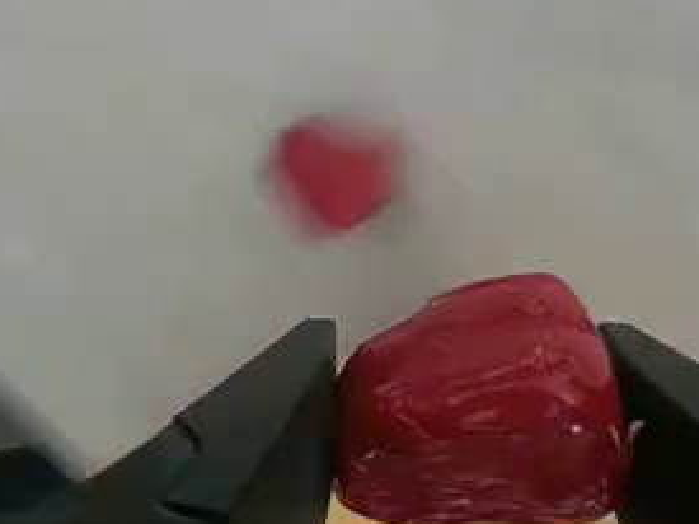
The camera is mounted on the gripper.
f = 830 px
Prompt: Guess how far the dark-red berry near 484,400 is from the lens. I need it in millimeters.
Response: About 86mm.

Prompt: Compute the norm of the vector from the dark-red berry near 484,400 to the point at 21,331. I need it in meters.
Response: About 0.280m.

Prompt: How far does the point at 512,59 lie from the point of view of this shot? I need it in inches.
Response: About 8.4in.

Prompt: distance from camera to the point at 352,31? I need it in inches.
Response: About 8.9in.

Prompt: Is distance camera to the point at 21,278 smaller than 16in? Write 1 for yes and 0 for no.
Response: 1

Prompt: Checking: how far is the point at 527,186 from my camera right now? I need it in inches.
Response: About 8.9in.

